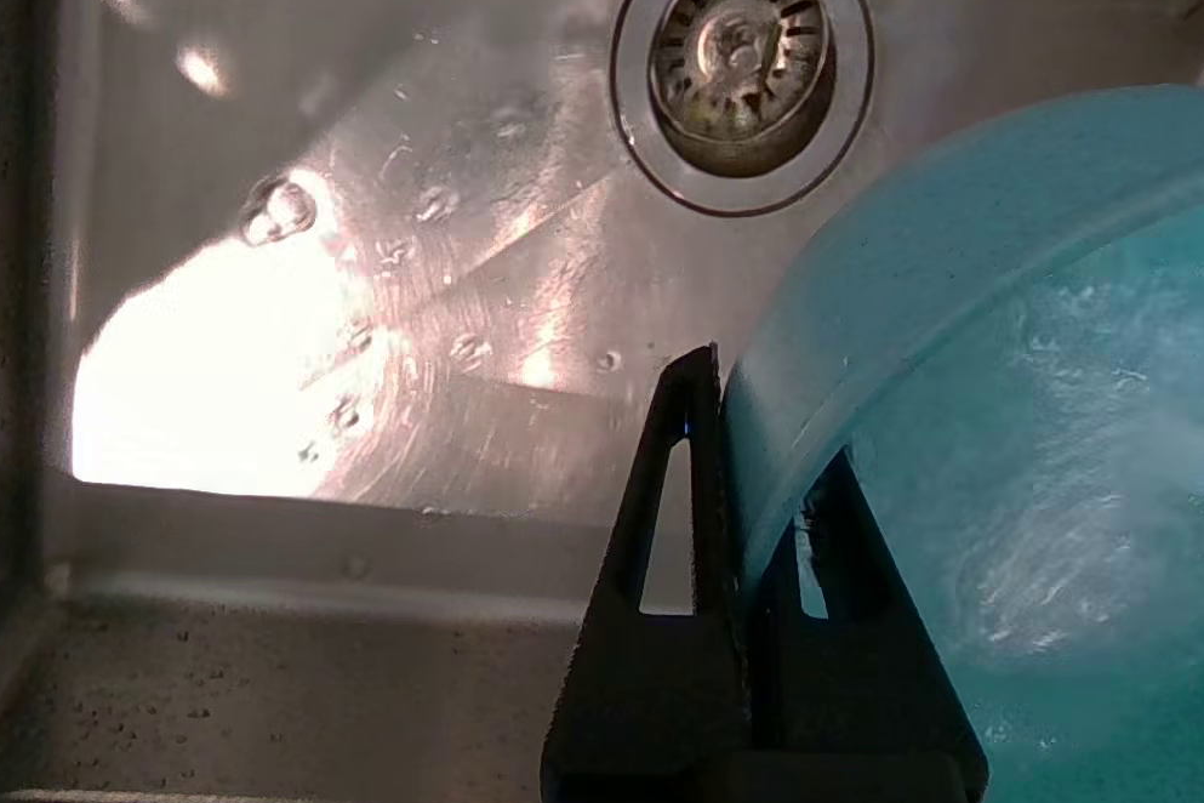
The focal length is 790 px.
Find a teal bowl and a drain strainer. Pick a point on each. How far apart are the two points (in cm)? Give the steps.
Teal bowl: at (1089, 334), depth ≈ 13.5 cm
Drain strainer: at (739, 58), depth ≈ 32.1 cm
Gap across the image ≈ 13.7 cm
Depth gap = 32.1 − 13.5 = 18.6 cm
Straight-line distance = √(gap across the image² + depth gap²) = √(13.7² + 18.6²) = 23.1 cm
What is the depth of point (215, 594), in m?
0.326
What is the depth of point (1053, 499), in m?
0.150
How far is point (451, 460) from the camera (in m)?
0.336
